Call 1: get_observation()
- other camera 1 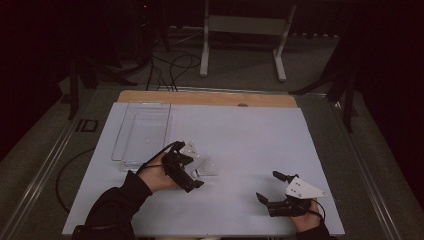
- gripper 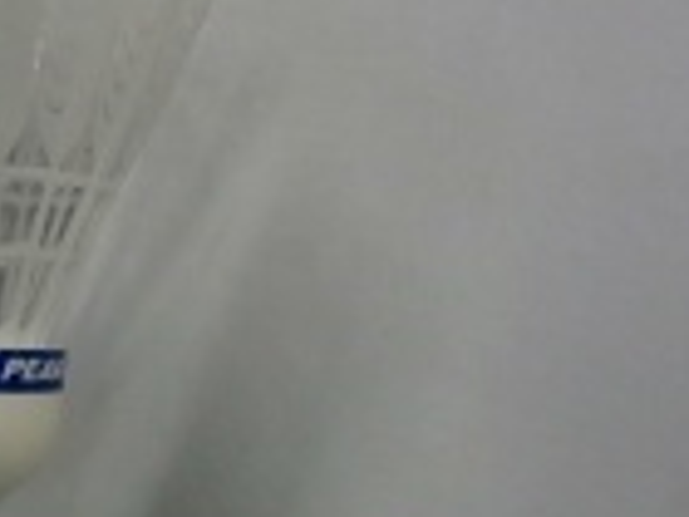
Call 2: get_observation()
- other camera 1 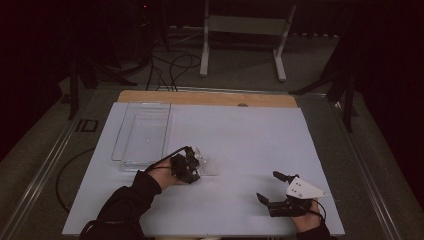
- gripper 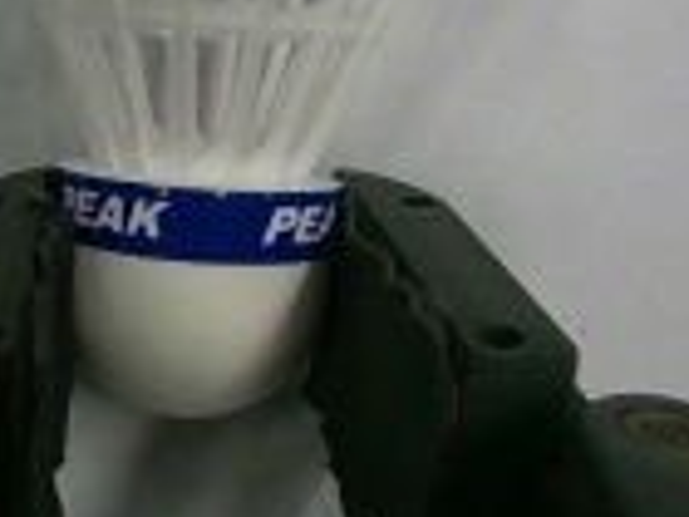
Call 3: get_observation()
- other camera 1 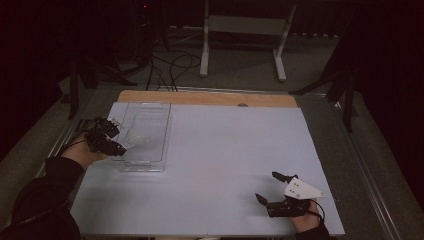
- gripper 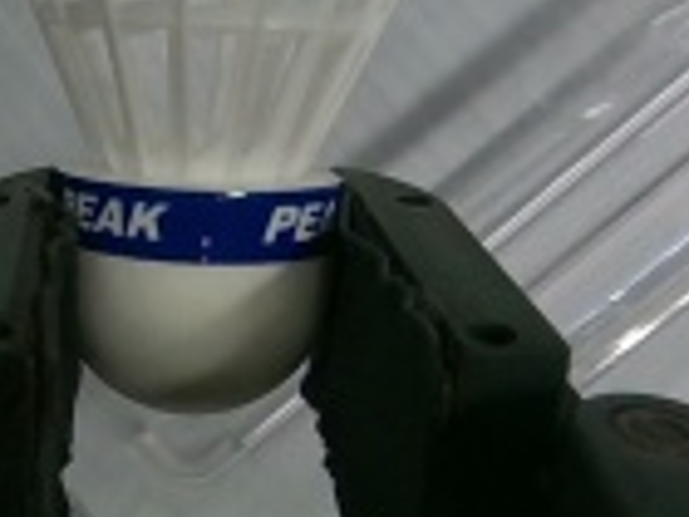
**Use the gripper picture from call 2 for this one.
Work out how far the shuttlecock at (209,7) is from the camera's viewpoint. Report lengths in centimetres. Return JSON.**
{"value_cm": 7.9}

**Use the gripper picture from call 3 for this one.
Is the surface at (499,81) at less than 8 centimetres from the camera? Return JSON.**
{"value": false}

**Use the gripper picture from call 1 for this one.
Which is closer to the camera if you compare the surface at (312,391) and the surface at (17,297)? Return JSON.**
{"value": "surface at (17,297)"}

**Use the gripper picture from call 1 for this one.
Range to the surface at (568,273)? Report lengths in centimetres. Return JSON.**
{"value_cm": 20.0}

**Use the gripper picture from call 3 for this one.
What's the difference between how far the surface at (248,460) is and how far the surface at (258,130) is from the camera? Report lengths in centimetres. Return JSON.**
{"value_cm": 9.8}

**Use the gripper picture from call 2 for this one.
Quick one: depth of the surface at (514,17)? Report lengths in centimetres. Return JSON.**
{"value_cm": 12.1}

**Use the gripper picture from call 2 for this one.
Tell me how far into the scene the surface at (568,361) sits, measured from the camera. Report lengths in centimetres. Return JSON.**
{"value_cm": 7.5}

